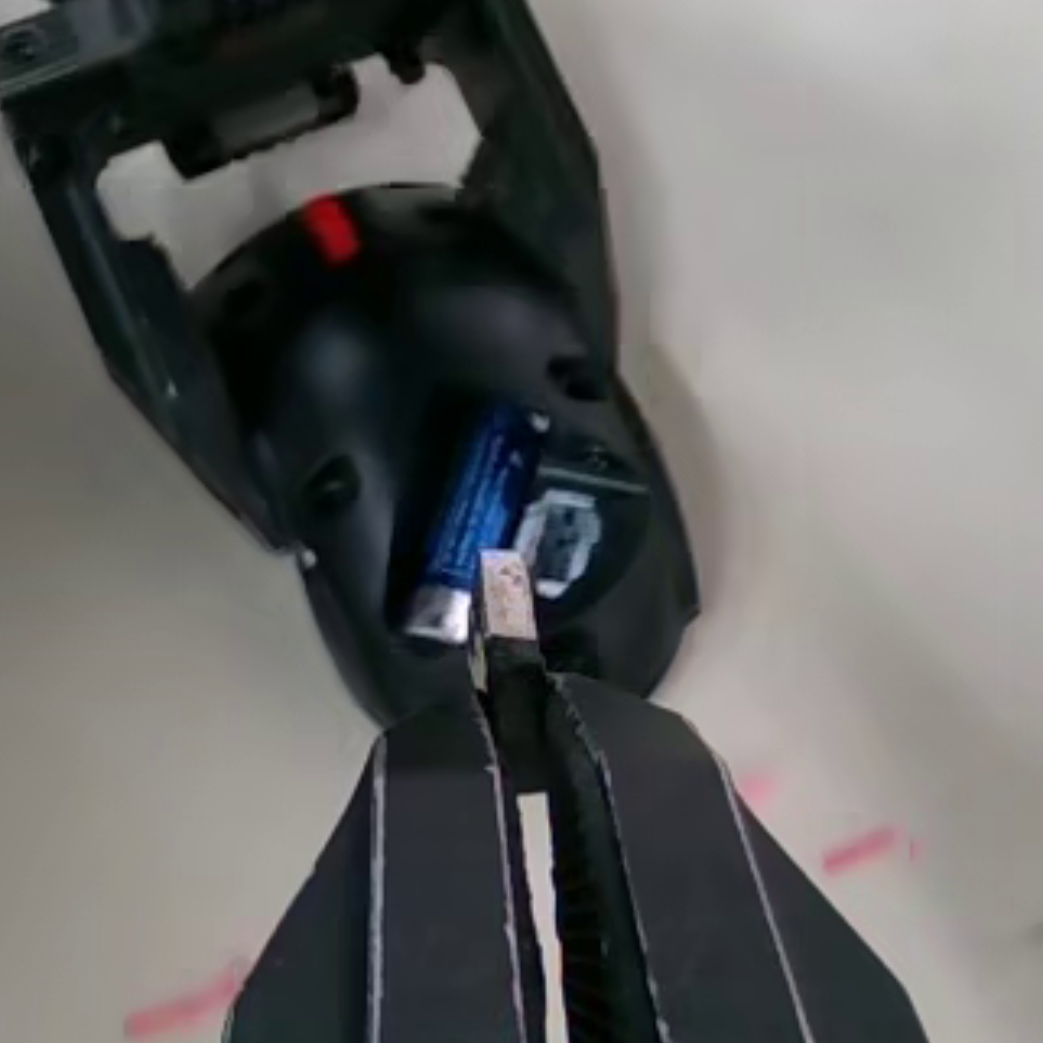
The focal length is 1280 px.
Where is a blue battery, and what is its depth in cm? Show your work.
Location: (495, 469)
Edges: (433, 638), (519, 410)
Span in pixels = sqrt((519 - 433)**2 + (638 - 410)**2) = 244 px
Physical span ~ 3.7 cm
Depth = focal length * physical span / span in pixels = 1280 * 3.7 / 244 = 19.4 cm
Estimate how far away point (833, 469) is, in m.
0.213
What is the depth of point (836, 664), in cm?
20.0
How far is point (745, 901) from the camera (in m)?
0.068
